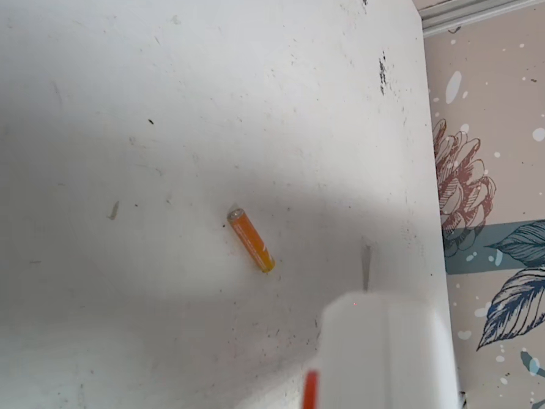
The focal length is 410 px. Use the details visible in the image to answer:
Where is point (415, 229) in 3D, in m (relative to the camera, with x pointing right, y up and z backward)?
(0.215, -0.035, -0.587)

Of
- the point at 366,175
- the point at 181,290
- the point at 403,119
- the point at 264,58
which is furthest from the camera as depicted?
the point at 403,119

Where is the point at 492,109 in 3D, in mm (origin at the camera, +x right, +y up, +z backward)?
(440, 178, -756)

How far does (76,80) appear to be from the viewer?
192mm

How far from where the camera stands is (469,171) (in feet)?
2.541

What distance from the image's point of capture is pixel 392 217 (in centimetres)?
51.2

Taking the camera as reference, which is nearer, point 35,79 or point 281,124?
point 35,79

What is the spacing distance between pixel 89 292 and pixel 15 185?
4.6 centimetres

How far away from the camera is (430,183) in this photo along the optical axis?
0.707 m

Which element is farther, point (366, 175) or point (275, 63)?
point (366, 175)

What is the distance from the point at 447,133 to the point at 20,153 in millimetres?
791

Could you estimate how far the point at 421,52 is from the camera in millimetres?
765

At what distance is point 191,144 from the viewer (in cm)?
24.0

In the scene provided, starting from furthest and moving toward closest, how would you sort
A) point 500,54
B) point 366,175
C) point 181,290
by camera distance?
point 500,54 > point 366,175 > point 181,290

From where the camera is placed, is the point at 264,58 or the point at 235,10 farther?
the point at 264,58

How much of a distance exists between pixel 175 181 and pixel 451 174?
0.708 m

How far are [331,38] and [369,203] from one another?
166mm

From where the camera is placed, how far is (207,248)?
23.9cm

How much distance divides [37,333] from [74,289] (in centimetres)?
1.9

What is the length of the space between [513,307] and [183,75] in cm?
72.8

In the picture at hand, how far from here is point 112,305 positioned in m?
0.191

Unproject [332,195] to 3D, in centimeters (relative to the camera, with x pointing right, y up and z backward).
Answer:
(5.7, 0.8, -37.3)

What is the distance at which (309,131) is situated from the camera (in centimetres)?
35.2
